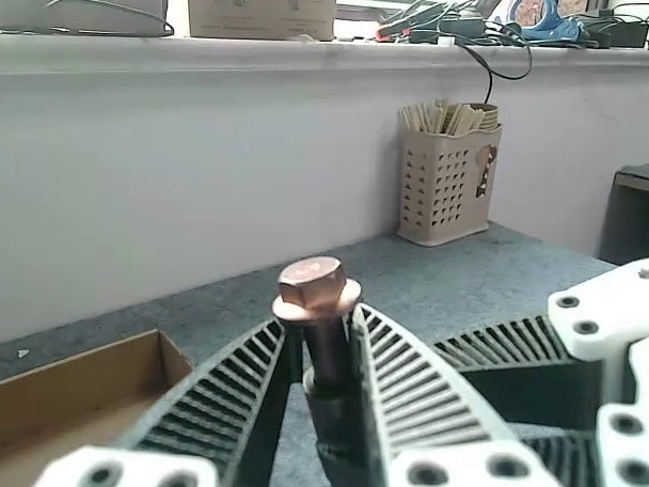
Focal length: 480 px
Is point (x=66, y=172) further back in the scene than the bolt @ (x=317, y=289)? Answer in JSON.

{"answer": true}

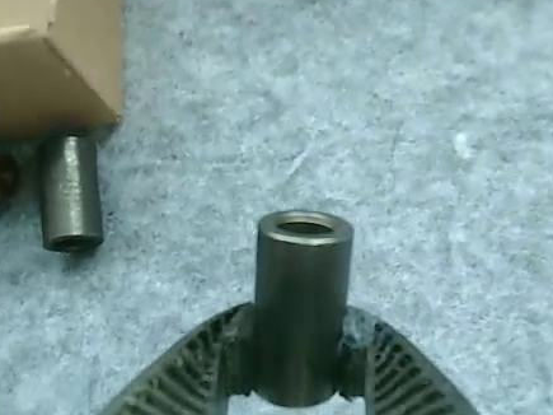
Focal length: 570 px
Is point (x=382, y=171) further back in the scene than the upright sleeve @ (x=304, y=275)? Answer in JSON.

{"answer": true}

